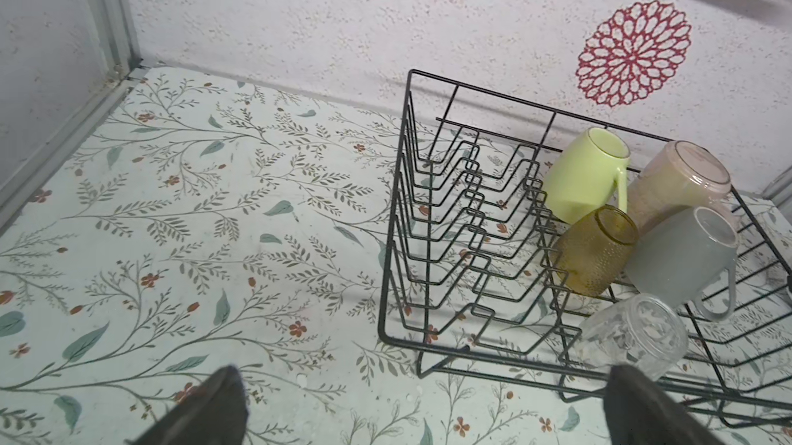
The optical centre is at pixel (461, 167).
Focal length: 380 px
- How far is the amber tumbler from the fingertips along the camera's axes (x right, y down, z forward)? Express x, y, z in inches as the signed offset from the fingertips to it.
= (7.0, 1.1, 12.5)
- What move, in inches along the camera axes (x right, y down, z forward), would bring the gripper's fingertips exactly to the yellow-green mug?
= (7.5, -1.6, 15.0)
